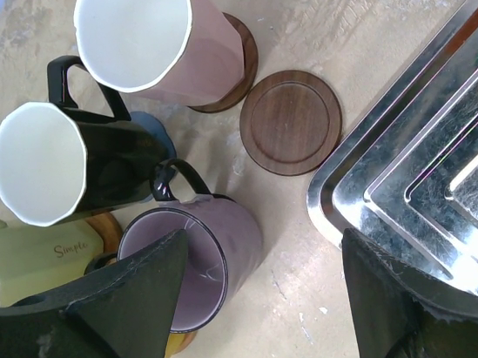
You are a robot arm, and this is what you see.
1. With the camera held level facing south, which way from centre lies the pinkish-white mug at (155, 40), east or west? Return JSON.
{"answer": "east"}
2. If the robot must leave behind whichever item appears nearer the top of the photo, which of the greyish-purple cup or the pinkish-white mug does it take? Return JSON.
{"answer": "the greyish-purple cup"}
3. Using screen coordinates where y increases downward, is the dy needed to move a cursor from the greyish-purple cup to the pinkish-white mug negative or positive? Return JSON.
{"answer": "negative"}
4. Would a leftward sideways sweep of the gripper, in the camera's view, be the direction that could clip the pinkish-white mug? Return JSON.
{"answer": "yes"}
